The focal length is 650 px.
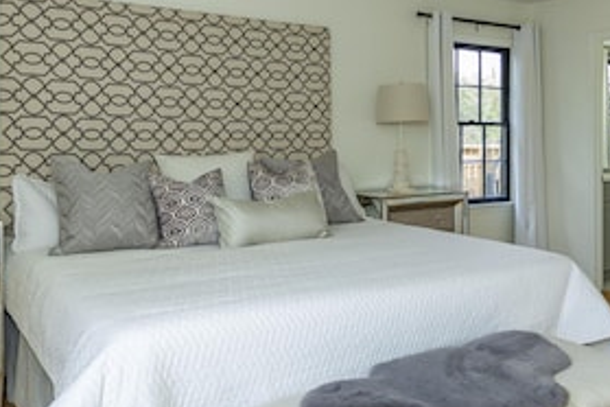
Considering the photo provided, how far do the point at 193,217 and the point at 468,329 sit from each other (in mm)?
1467

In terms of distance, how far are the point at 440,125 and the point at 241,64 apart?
1.70 m

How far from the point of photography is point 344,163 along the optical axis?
4620mm

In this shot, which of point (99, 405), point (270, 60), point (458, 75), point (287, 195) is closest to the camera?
point (99, 405)

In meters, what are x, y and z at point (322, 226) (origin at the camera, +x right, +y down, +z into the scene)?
(0.10, 0.11, 3.41)

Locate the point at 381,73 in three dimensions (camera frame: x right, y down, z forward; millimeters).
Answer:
(580, -979, 4774)

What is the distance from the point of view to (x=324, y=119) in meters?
4.47

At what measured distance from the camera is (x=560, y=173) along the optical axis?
5.43 m

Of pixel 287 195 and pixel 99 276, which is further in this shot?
pixel 287 195

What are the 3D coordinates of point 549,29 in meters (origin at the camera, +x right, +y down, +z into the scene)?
(2.13, -1.51, 5.41)

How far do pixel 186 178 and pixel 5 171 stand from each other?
35.8 inches

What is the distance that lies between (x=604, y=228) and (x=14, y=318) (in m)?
4.53

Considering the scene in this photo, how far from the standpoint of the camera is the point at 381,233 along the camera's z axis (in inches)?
139

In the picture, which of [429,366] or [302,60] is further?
[302,60]

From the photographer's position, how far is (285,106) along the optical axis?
4.30 m

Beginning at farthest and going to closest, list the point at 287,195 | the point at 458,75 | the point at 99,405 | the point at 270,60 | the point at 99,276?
the point at 458,75 → the point at 270,60 → the point at 287,195 → the point at 99,276 → the point at 99,405

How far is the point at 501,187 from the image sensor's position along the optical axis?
5553 millimetres

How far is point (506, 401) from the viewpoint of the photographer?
1890mm

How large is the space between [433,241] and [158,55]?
1.92 meters

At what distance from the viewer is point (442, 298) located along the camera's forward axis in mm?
2415

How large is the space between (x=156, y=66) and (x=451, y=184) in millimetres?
2382

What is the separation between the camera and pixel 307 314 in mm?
2161

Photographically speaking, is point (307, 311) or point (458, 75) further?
point (458, 75)
